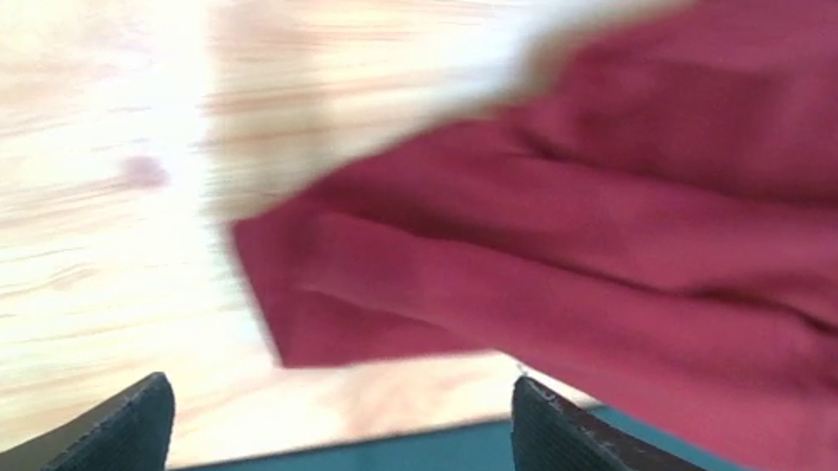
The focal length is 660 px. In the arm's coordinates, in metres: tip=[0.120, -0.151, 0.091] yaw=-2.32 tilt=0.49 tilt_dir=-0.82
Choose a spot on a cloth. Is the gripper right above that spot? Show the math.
Cloth: pixel (648, 229)
Going straight down, the gripper lands at: (332, 288)
Error right in the picture ≈ 0.098 m
Error up in the picture ≈ 0.023 m
Picture right, in the arm's axes = (cos(yaw), sin(yaw)) = (cos(-2.32), sin(-2.32)) = (-0.681, -0.732)
Picture up, in the arm's axes = (-sin(yaw), cos(yaw)) = (0.732, -0.681)
Move = error right × picture right + error up × picture up = 0.098 × (-0.681, -0.732) + 0.023 × (0.732, -0.681) = (-0.050, -0.087) m
Goal = tip + move = (0.120, -0.151) + (-0.050, -0.087) = (0.070, -0.238) m
Length of the move = √((-0.050)² + (-0.087)²) = 0.100 m
Lined up (within 0.02 m)? 0.100 ≥ 0.02, so no
